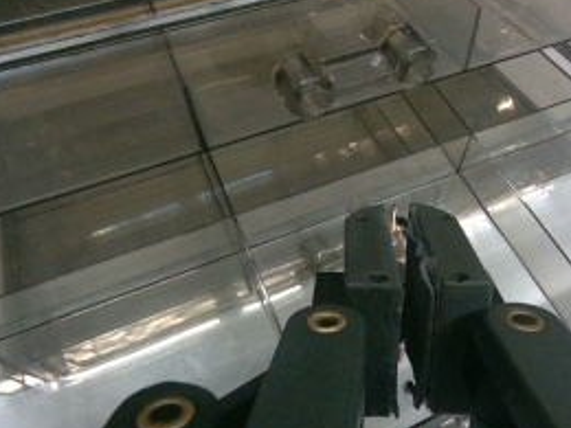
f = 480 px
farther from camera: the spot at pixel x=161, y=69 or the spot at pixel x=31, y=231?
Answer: the spot at pixel x=31, y=231
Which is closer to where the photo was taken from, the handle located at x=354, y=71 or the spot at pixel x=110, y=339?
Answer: the handle located at x=354, y=71
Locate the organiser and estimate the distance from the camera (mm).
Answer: x=218, y=132, 114mm
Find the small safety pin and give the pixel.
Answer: not in the image
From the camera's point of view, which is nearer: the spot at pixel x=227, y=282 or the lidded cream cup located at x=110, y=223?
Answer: no lidded cream cup in this image
